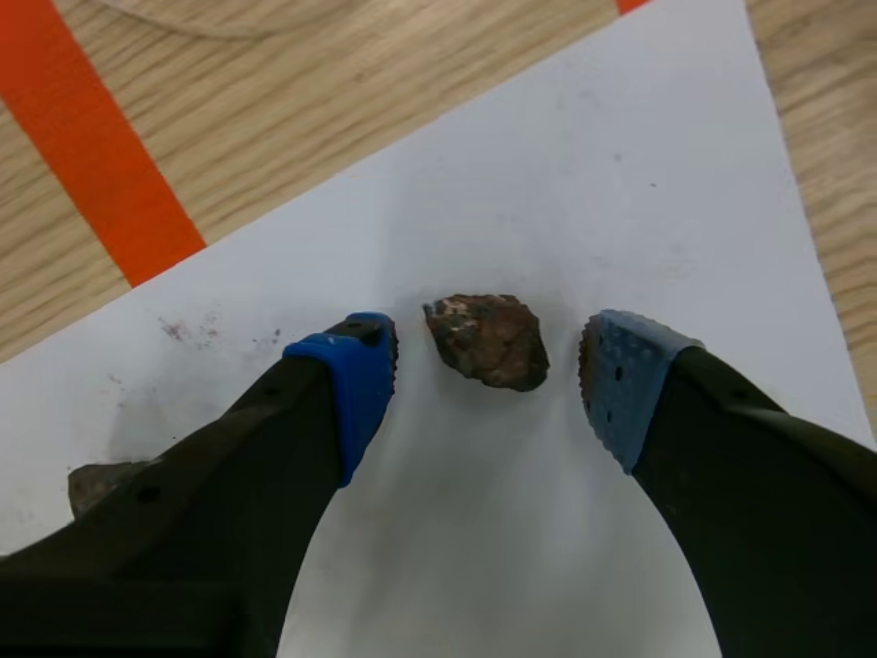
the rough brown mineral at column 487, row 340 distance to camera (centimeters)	10
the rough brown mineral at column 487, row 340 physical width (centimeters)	2
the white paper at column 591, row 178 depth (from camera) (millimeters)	114
